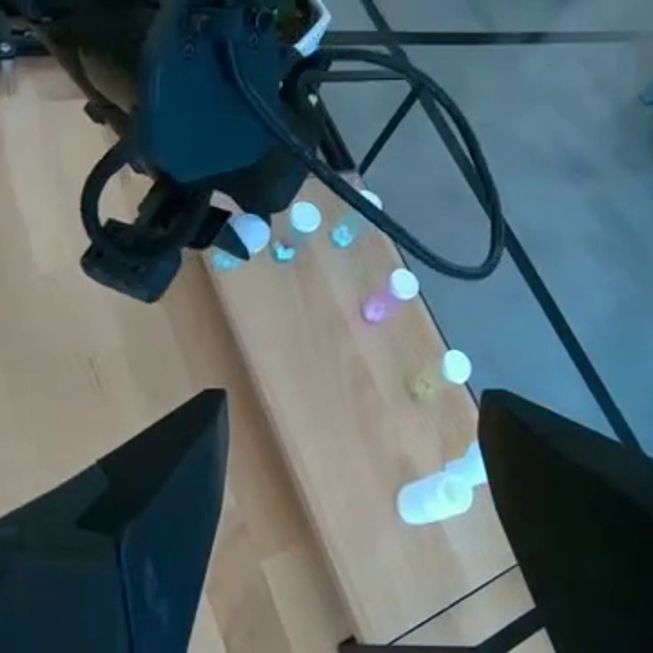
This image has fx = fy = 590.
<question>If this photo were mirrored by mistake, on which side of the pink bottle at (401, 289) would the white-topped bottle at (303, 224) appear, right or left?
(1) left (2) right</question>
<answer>(2) right</answer>
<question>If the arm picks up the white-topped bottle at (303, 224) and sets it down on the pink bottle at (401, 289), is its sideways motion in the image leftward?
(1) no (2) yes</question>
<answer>(1) no</answer>
